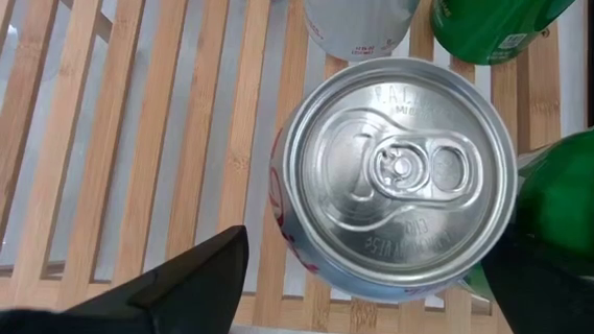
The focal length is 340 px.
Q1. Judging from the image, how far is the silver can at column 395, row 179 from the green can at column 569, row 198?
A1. Around 5.0cm

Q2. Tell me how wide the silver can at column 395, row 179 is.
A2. Around 6.3cm

